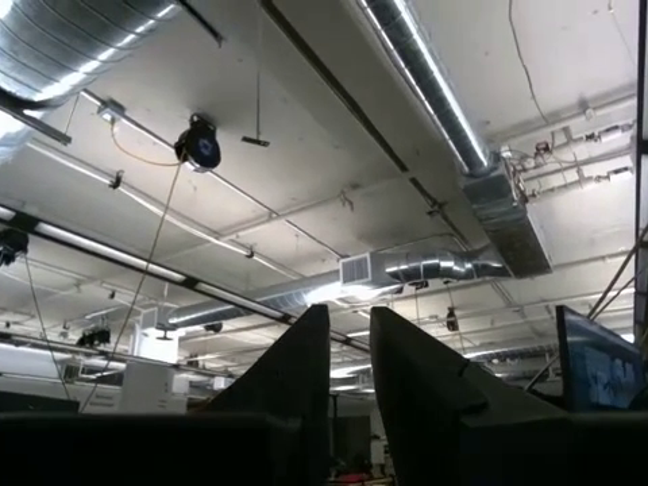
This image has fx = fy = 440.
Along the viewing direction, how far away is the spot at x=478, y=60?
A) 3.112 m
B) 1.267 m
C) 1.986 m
C
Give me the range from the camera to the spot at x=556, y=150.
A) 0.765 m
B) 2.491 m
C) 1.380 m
B
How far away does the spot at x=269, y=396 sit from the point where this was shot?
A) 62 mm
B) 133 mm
A
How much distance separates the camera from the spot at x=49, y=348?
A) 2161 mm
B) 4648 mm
B
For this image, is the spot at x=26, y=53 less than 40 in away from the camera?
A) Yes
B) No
B
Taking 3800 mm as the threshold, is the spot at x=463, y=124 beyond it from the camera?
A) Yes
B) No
B
